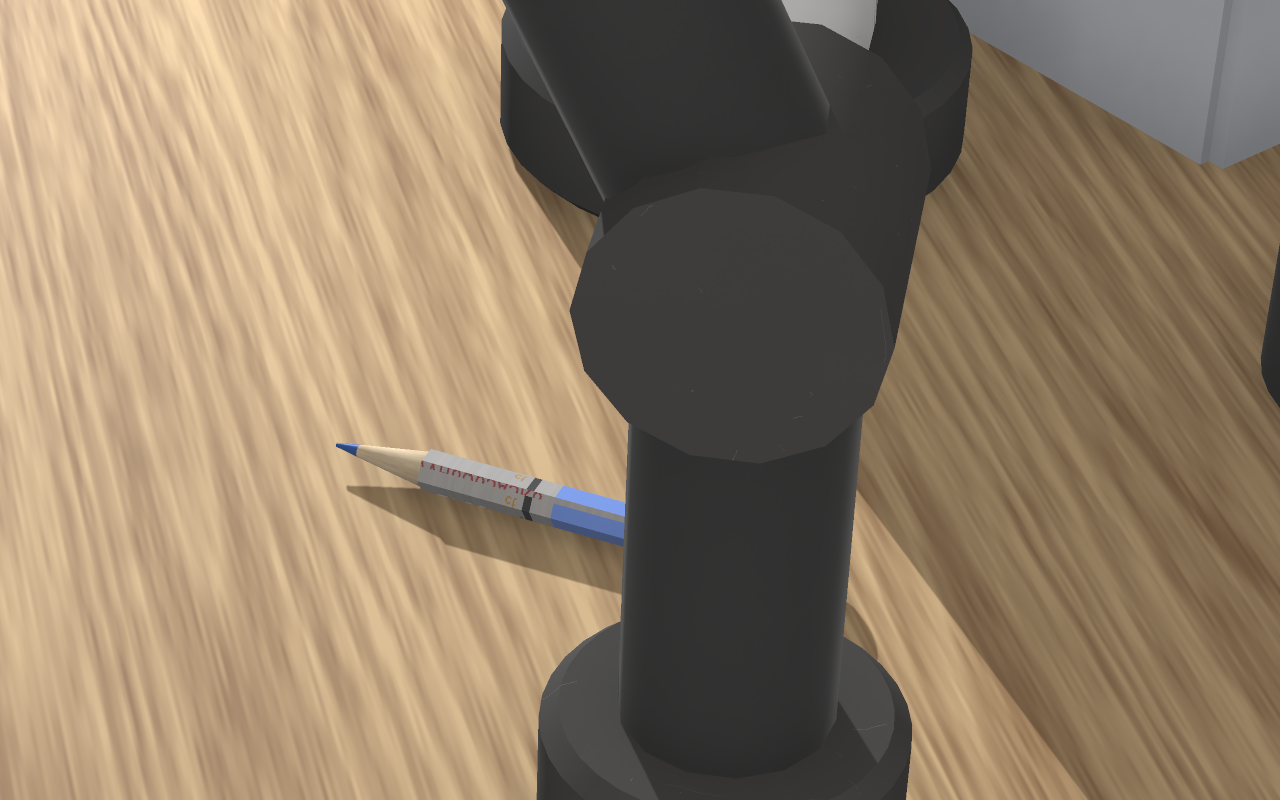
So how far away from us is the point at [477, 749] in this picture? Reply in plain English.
I'd say 764 millimetres.
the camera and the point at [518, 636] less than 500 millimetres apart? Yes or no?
No
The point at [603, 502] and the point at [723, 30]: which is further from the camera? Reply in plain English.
The point at [603, 502] is further away.
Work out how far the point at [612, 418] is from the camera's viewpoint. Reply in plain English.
Roughly 869 millimetres from the viewpoint.
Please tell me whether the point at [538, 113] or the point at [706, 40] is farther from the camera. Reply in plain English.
The point at [538, 113] is the more distant one.
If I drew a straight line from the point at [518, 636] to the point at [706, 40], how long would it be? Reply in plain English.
Around 219 millimetres, point to point.
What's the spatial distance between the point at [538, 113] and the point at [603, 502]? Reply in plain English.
approx 158 millimetres
